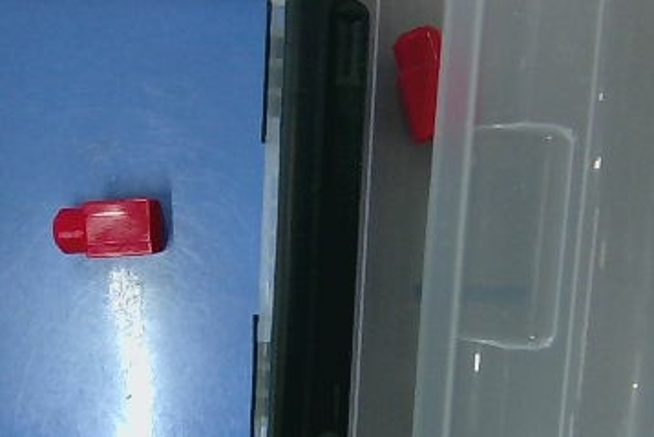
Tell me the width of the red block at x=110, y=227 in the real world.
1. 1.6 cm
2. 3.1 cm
2

